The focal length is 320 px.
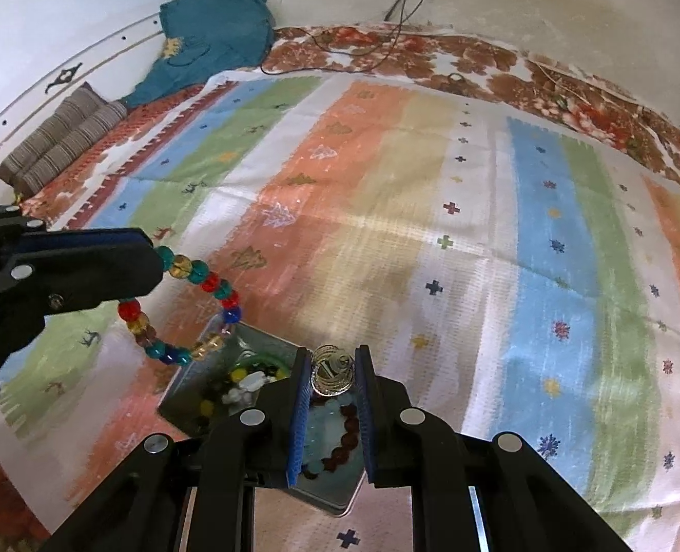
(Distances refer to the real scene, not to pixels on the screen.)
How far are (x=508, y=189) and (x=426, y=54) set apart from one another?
532 millimetres

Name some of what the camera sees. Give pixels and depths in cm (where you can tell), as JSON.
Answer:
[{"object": "small coiled gold-wire ornament", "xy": [332, 369]}, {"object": "striped bedspread", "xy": [492, 255], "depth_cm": 30.7}]

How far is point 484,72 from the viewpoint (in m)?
0.585

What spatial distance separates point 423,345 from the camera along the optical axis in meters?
0.262

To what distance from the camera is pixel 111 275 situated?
77 mm

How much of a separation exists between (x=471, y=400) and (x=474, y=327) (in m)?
0.069

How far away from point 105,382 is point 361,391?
285 millimetres

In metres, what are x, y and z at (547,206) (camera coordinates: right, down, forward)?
(0.280, -0.095, 0.352)

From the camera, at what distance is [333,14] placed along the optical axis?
0.740 meters

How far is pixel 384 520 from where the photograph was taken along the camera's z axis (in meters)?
0.176

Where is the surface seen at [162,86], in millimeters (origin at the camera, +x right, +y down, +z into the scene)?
(-490, -530, 658)

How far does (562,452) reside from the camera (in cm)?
18.9

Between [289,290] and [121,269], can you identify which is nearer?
[121,269]

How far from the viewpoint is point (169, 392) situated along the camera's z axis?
182mm

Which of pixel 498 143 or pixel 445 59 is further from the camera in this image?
pixel 445 59

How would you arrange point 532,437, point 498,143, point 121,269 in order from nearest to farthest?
point 121,269
point 532,437
point 498,143

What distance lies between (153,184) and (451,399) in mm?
494

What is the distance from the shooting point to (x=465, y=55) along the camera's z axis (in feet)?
2.035
